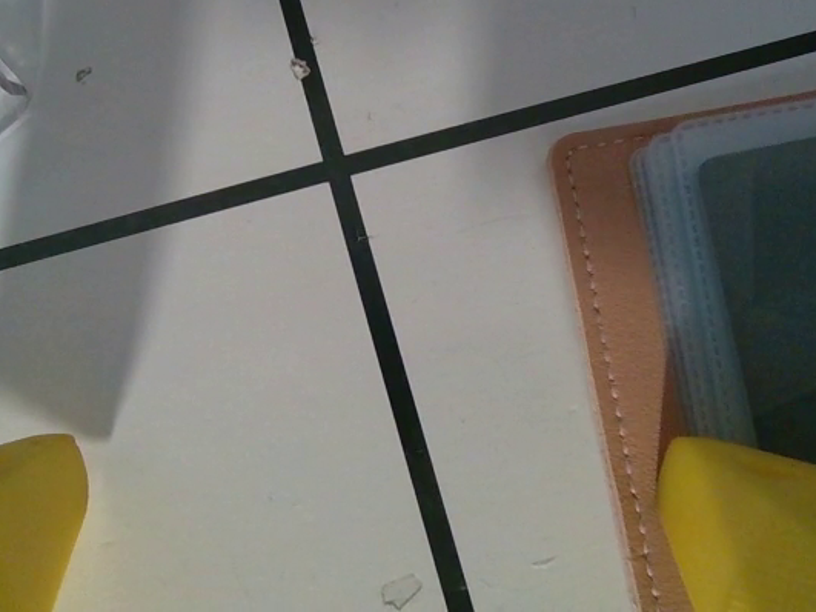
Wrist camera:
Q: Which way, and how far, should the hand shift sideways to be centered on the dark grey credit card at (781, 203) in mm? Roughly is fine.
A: Something like 64 mm to the right.
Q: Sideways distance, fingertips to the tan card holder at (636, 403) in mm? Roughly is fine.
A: About 43 mm to the right, I think.
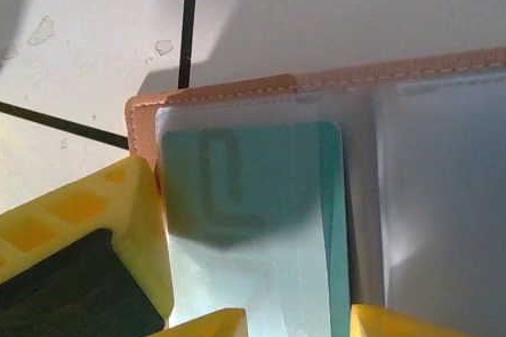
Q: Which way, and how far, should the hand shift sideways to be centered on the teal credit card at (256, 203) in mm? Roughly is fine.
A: Something like 10 mm to the left.
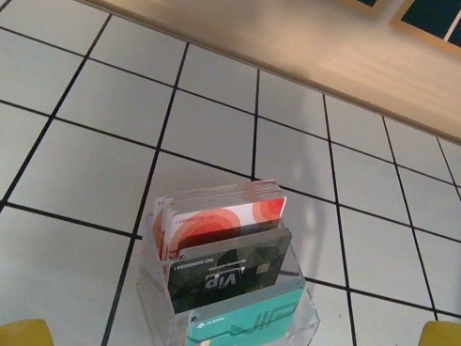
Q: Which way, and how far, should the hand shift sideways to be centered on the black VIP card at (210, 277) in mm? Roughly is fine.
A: Something like 14 mm to the left.
